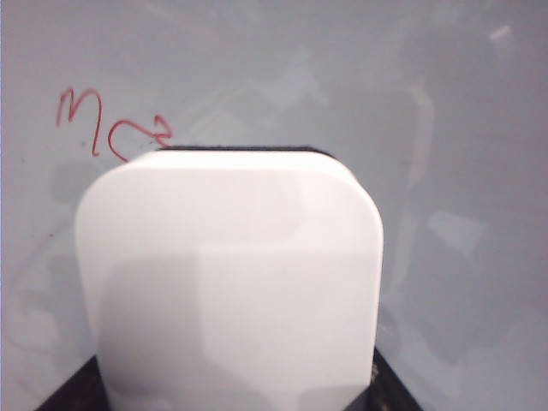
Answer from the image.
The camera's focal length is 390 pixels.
(1) Would you say the whiteboard eraser at (229, 277) lies more than 46 millimetres from where the camera is? Return a boolean.
Solution: true
(2) Can you tell if the point at (98, 264) is more than 30 millimetres away from the camera? Return a boolean.
Solution: true
(3) Who is nearer to the camera, the point at (338, 250) or the point at (10, 25)?
Solution: the point at (338, 250)
(4) Tell me the distance from the camera to the point at (219, 366). No need to be exact.
Solution: 88 millimetres
(5) From this vantage point, how far off is the point at (209, 311)? No need to be exact.
Solution: 84 millimetres
